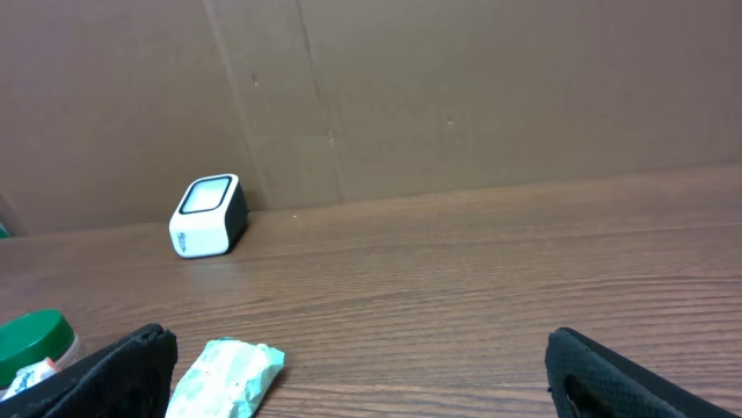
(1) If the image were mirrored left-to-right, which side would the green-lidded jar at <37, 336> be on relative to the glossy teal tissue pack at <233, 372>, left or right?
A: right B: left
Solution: A
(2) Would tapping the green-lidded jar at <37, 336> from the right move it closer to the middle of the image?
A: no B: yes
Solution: A
